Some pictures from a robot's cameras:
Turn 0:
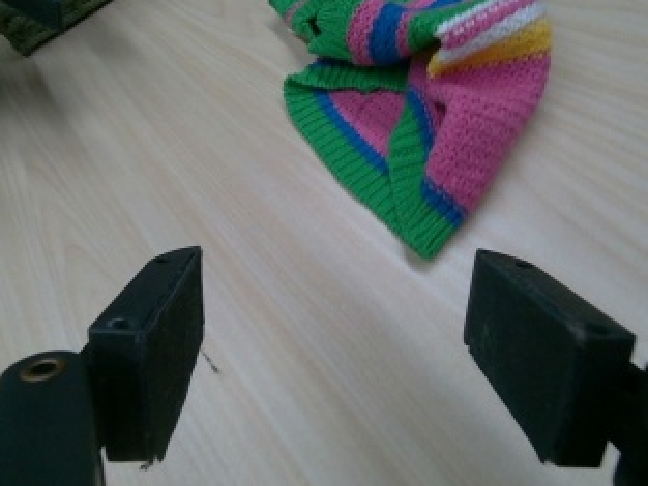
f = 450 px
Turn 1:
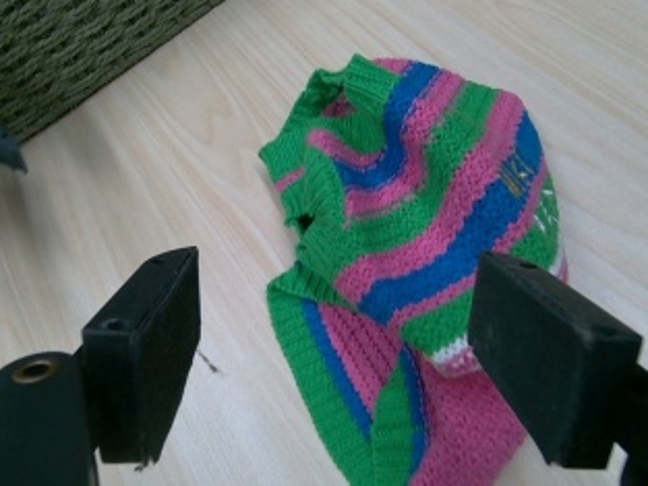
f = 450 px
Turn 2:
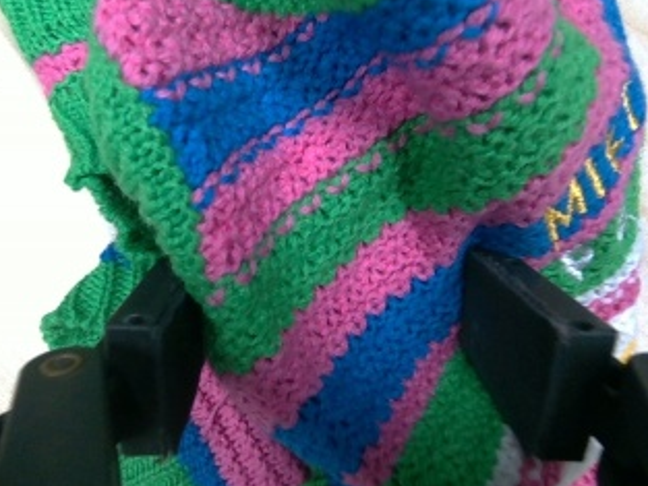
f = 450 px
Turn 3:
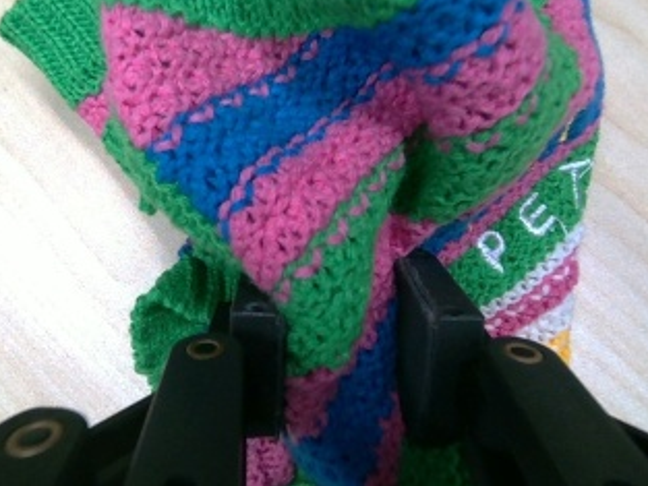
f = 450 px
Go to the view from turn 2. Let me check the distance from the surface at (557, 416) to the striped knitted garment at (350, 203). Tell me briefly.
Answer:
Around 1.7 in, point to point.
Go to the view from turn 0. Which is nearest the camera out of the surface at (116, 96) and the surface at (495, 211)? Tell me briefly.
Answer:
It's the surface at (495, 211).
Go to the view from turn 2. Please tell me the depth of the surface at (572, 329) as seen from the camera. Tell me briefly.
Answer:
Approximately 2.5 in.
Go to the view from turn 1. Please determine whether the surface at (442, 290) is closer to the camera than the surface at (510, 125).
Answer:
Yes
